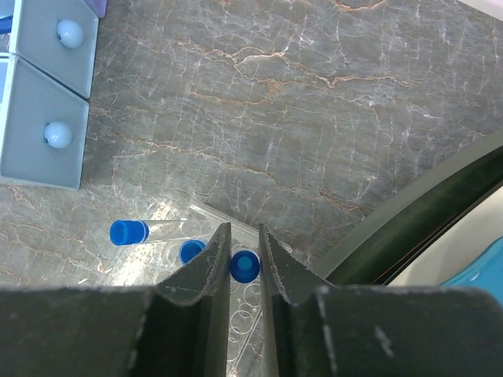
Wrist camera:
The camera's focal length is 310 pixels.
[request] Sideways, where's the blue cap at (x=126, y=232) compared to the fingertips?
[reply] Left: 6 centimetres.
